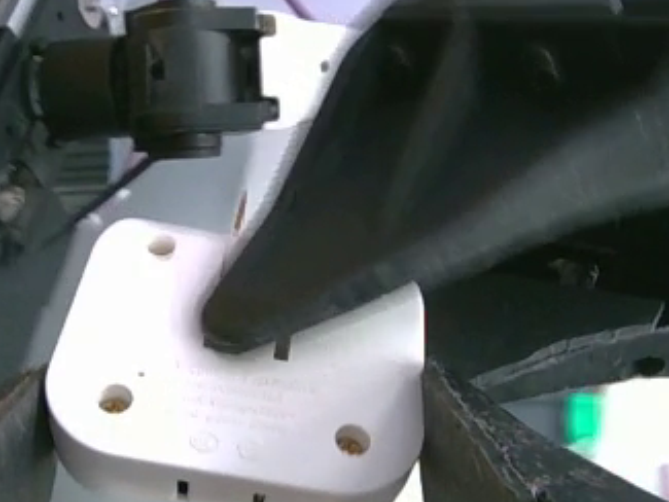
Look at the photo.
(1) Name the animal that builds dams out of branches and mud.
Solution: The beaver builds dams out of branches and mud.
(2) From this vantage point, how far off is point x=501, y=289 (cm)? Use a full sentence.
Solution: In this image, the depth of point x=501, y=289 is roughly 17.3 cm.
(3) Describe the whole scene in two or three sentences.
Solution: A white plastic piece with rounded corners, recessed holes and faint raised markings sits between worn dark gripper fingers. A large black part reaches across it from the upper right, and another black mechanical part is at the upper left. The background is blurry, with grey surfaces and a patch of bright green at the lower right.
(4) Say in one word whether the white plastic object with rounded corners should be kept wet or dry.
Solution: Dry
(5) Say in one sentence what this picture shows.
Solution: A close-up from a gripper's camera shows a white plastic object with rounded corners and recessed screw holes, with dark mechanical parts around and in front of it.
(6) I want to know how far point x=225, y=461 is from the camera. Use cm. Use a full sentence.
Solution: The estimated depth of point x=225, y=461 from the camera is 12.6 cm.
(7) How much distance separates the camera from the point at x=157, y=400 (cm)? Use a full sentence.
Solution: From the lens, the point at x=157, y=400 is about 13.0 cm away.
